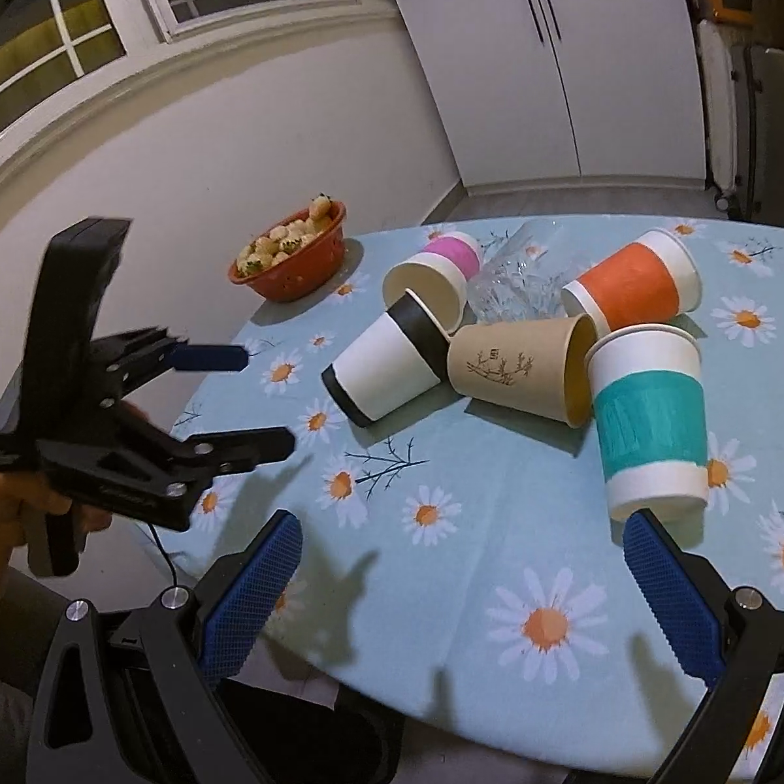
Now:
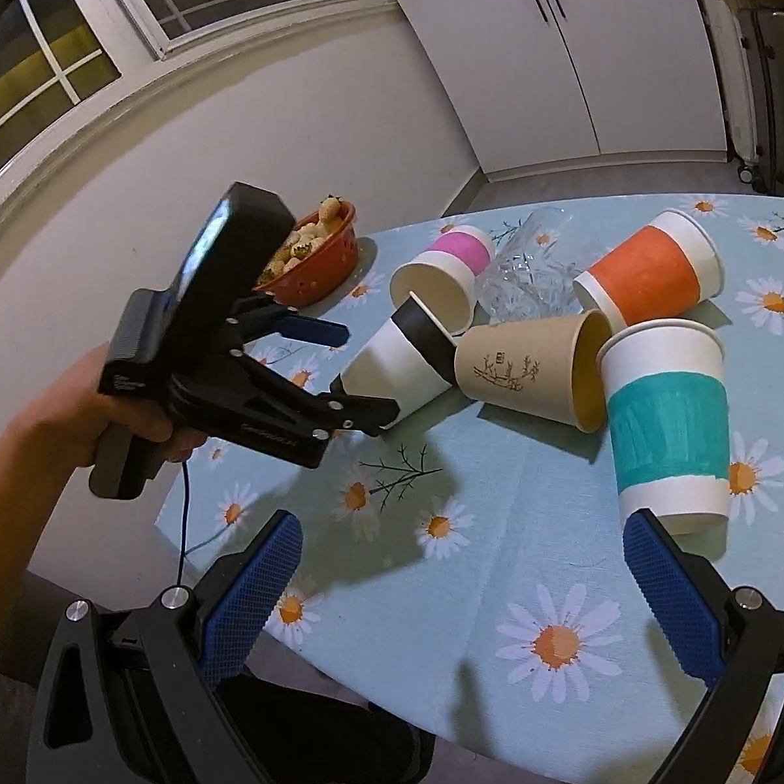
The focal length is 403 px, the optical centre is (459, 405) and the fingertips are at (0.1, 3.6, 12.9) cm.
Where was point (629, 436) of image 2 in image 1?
[617, 426]
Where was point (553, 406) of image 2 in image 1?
[542, 400]
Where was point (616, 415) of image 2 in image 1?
[604, 407]
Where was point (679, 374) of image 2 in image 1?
[663, 372]
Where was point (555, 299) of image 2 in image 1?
[543, 304]
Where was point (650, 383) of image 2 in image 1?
[637, 380]
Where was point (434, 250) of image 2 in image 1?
[428, 252]
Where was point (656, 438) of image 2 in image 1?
[643, 428]
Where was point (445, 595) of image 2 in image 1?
[433, 581]
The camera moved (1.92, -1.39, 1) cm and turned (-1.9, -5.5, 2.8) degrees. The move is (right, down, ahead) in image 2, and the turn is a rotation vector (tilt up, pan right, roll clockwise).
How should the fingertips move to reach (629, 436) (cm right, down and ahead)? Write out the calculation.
Same point in image 1: (617, 426)
Lens distortion: small
Without the rotation = (617, 426) rotated by (1.9, 5.5, -2.8) degrees = (664, 404)
Shift in x = 664 - 629 = 35 px
Pixels from centre = 664 - 459 = 205 px
Depth = (focal length * move right - pixels from centre * move ahead) / shift = (403 * 1.92 - 205 * 1) / 35 = (773.76 - 205) / 35 = 568.76 / 35 = 16.3 cm
Right of the camera ~ 7.4 cm
Down from the camera ~ 1.3 cm
Offset = (right, down, depth) - fingertips = (7.4, 1.3, 16.3) - (0.1, 3.6, 12.9) = (7.3, -2.3, 3.4) cm
Would the fingertips close on that exact spot? no
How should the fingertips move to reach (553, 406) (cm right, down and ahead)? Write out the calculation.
Same point in image 1: (542, 400)
Lens distortion: small
Without the rotation = (542, 400) rotated by (1.9, 5.5, -2.8) degrees = (583, 381)
Shift in x = 583 - 553 = 30 px
Pixels from centre = 583 - 459 = 124 px
Depth = (focal length * move right - pixels from centre * move ahead) / shift = (403 * 1.92 - 124 * 1) / 30 = (773.76 - 124) / 30 = 649.76 / 30 = 21.7 cm
Right of the camera = (x - centre x) * depth / focal length = (553 - 459) * 21.7 / 403 = 5.1 cm
Down from the camera = (y - centre y) * depth / focal length = (406 - 405) * 21.7 / 403 = 0.1 cm
Offset = (right, down, depth) - fingertips = (5.1, 0.1, 21.7) - (0.1, 3.6, 12.9) = (5.0, -3.5, 8.8) cm
Would the fingertips close on that exact spot? no
